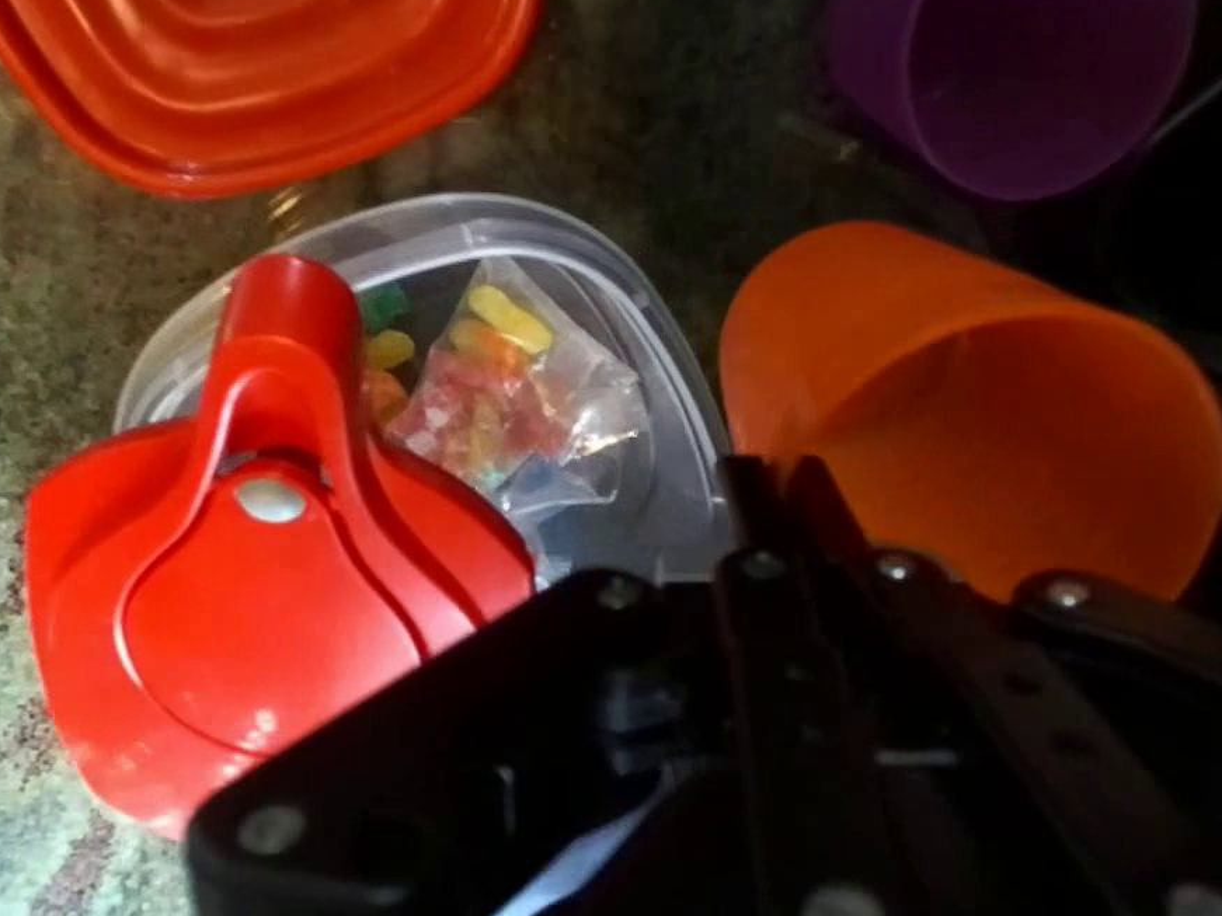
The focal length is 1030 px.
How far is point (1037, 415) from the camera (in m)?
0.22
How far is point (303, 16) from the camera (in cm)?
29.8
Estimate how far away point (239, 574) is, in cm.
25.0
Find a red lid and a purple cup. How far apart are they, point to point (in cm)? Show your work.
Red lid: pixel (237, 52), depth ≈ 29.8 cm
Purple cup: pixel (1010, 20), depth ≈ 31.1 cm
Offset in the image plane ≈ 23.0 cm
Depth offset = 31.1 - 29.8 = 1.3 cm
Total distance = √(offset in the image plane² + depth offset²) = √(23.0² + 1.3²) = 23.0 cm
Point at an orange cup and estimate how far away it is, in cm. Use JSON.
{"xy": [1003, 413], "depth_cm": 23.2}
